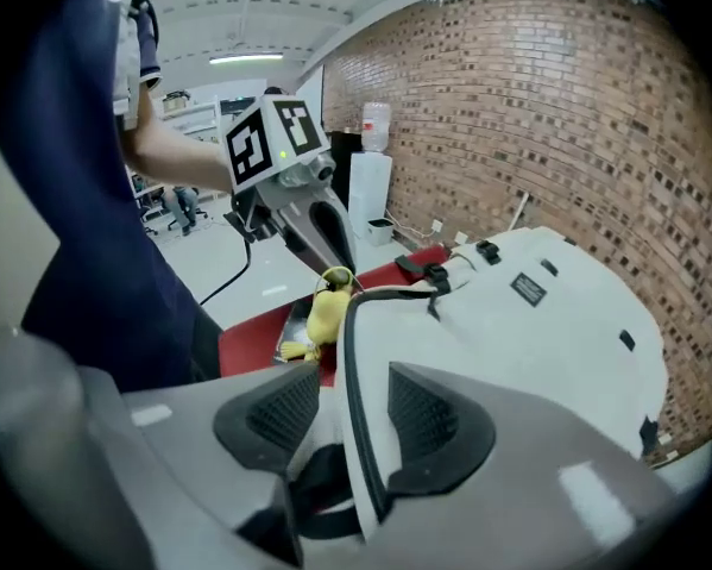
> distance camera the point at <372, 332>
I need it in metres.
0.171 metres
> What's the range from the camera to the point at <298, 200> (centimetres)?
16.1 centimetres
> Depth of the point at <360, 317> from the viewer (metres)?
0.182 metres
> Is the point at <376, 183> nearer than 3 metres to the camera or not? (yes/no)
yes
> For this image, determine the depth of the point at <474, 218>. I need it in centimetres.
112.1 centimetres
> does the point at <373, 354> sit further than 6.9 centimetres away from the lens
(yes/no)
yes
